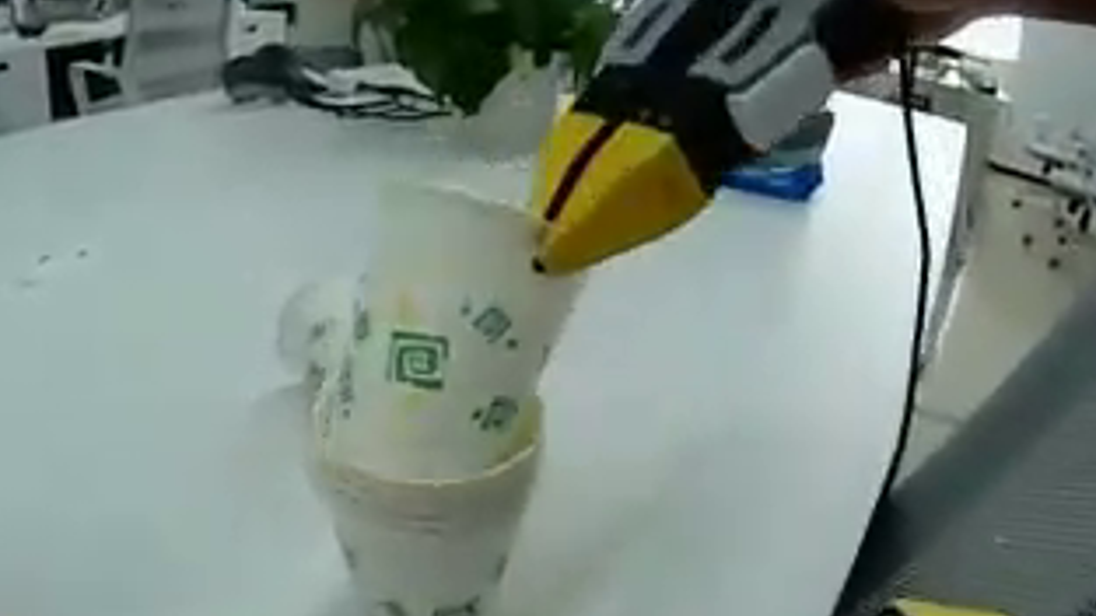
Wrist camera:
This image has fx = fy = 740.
Measured lengthwise in real life, which is shorter, the paper cup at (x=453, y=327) or the potted plant? Return JSON. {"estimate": "paper cup"}
Camera-relative depth: does the paper cup move closer or farther to get to the potted plant? Return JSON. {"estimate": "farther"}
is the paper cup down or up from the potted plant in the frame
Return JSON. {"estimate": "down"}
